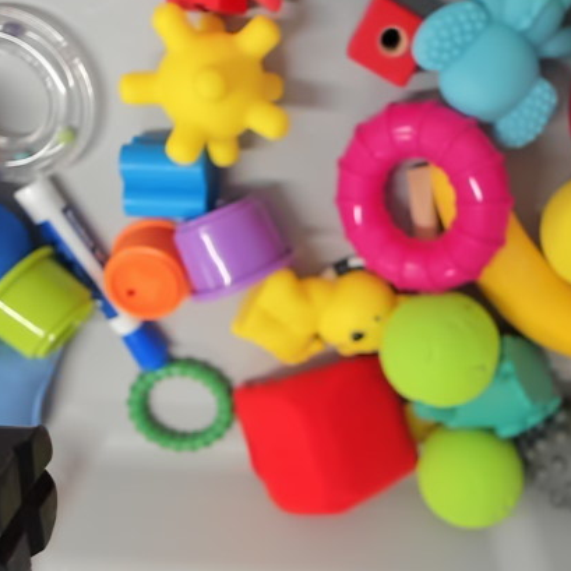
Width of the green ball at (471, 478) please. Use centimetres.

Approx. 6.2 cm

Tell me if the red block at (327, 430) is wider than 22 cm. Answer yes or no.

No

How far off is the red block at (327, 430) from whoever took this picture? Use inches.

Approx. 15.2 in

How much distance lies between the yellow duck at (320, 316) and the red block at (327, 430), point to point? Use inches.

Approx. 2.6 in

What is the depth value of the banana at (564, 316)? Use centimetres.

Approx. 36.3 cm

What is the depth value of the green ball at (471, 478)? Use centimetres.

Approx. 38.6 cm

